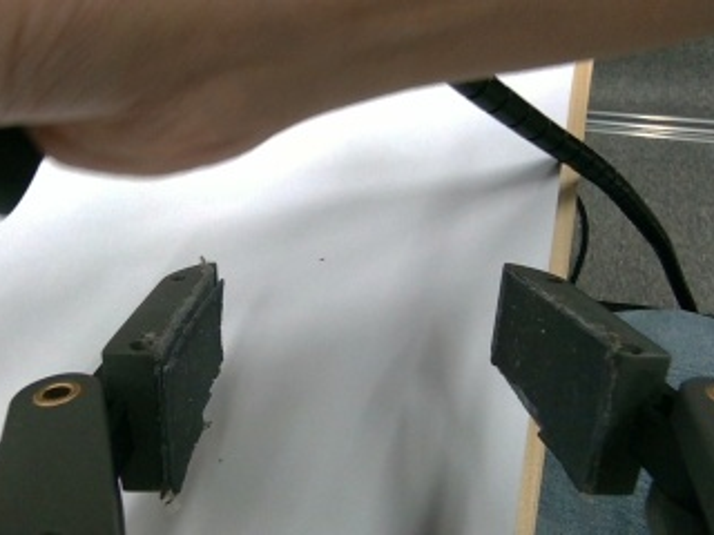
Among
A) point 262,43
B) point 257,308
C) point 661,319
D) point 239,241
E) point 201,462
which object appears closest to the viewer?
point 262,43

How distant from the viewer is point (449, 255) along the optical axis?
0.180 meters

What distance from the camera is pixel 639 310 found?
0.931 ft

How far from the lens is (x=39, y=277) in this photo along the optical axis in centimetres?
19.5

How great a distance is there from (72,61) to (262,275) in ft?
0.395

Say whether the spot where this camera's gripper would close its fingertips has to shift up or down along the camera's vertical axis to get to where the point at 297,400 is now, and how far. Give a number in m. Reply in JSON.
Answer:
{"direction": "down", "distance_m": 0.035}

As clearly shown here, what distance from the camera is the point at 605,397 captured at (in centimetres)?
7.3

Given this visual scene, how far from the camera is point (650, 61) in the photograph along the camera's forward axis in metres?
1.204

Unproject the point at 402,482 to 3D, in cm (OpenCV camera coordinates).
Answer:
(1.2, 5.8, 13.1)

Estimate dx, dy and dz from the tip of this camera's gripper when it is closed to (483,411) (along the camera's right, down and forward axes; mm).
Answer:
(35, 35, 28)

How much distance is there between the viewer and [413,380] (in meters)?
0.150

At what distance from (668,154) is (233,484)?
1.109m

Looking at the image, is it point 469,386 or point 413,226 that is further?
point 413,226

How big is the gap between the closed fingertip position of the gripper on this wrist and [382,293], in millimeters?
60

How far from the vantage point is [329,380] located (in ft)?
0.499

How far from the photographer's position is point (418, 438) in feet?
0.454

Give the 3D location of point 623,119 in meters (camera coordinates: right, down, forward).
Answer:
(0.566, -0.317, 1.078)

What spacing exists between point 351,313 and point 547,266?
0.070 metres

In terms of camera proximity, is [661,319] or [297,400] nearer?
[297,400]

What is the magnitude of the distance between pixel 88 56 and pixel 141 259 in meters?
0.140

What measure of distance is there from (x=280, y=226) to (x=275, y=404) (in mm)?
79

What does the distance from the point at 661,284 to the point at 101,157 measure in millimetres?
898

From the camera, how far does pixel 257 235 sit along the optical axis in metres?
0.197

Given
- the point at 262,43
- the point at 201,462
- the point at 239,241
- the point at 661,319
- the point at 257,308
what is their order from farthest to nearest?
1. the point at 661,319
2. the point at 239,241
3. the point at 257,308
4. the point at 201,462
5. the point at 262,43

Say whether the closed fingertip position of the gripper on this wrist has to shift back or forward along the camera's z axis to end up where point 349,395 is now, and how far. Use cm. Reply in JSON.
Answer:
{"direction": "forward", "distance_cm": 3.5}

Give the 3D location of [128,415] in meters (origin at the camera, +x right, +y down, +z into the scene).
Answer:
(-0.034, 0.022, 0.068)
